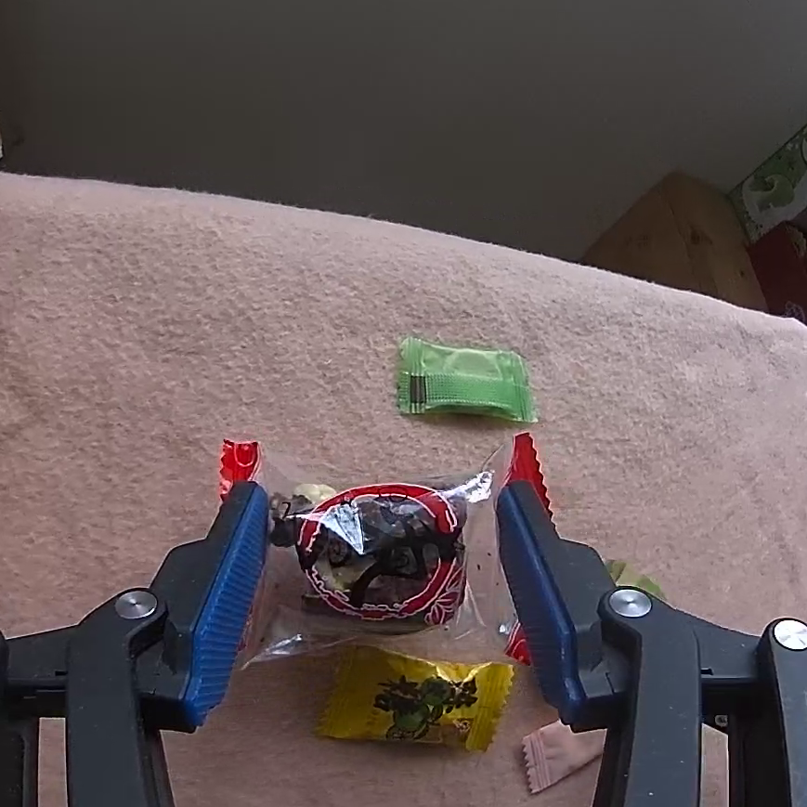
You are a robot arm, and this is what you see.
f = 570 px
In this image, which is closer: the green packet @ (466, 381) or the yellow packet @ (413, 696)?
Comparing how far the green packet @ (466, 381) and the yellow packet @ (413, 696) are from the camera, the nearer is the yellow packet.
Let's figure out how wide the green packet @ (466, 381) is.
Width-wise, the green packet @ (466, 381) comes in at 2.2 centimetres.
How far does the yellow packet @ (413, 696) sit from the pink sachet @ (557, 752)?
distance from the pink sachet to the yellow packet @ (413, 696) is roughly 5.8 centimetres
